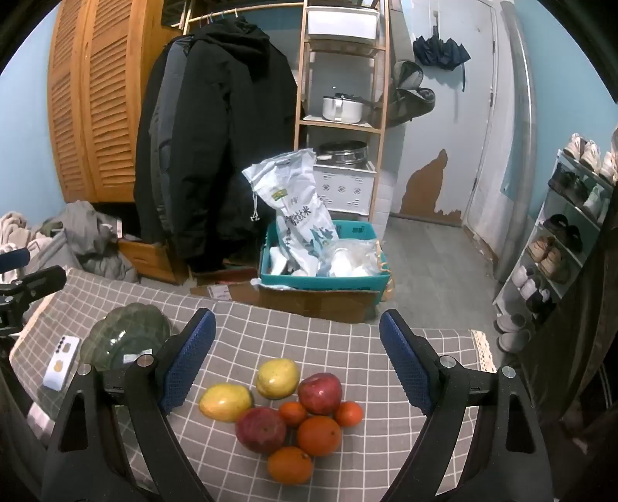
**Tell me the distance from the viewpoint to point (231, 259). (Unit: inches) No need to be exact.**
40 inches.

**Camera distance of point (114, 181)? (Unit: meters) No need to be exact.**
0.73 meters.

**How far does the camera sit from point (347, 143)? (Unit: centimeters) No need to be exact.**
89 centimeters.

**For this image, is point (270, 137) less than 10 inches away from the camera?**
No.

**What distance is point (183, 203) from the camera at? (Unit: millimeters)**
605 millimeters.

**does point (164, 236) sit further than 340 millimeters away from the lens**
Yes.

